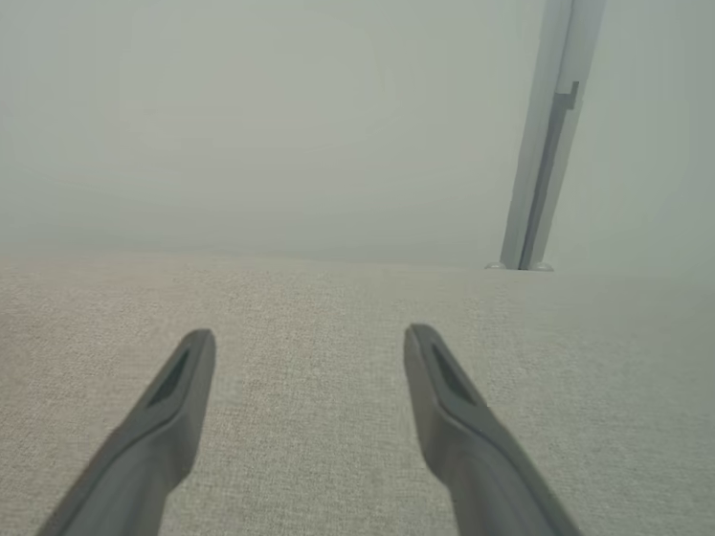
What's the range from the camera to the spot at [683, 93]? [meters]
approximately 0.676 meters
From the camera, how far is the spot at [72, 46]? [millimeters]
approximately 684 millimeters
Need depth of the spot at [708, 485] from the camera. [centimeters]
approximately 24.3 centimeters
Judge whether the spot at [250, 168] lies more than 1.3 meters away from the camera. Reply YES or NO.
NO
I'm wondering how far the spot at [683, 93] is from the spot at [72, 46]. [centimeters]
approximately 86.2 centimeters
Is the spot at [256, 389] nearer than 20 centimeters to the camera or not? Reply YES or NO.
NO
